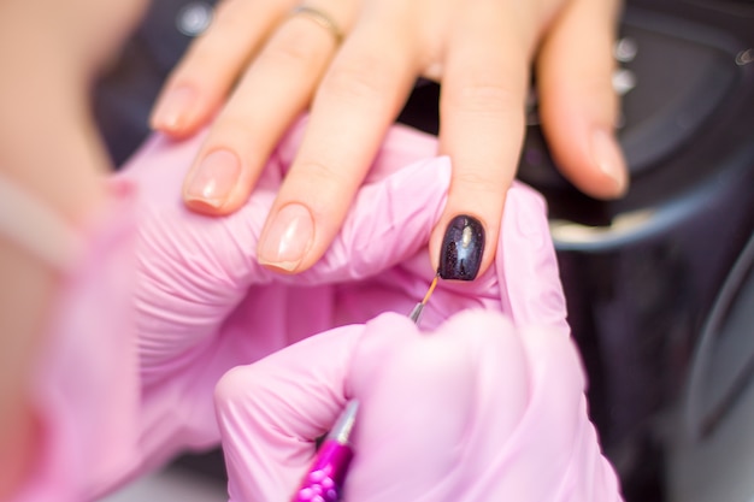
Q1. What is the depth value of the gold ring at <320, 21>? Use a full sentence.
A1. The distance between the lens and the gold ring at <320, 21> is 12.9 inches.

